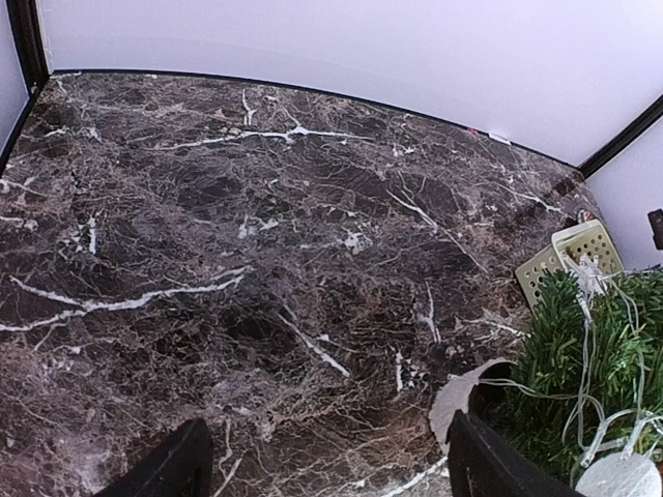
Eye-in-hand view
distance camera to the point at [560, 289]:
205 millimetres
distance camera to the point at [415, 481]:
278 millimetres
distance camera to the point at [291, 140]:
418 millimetres
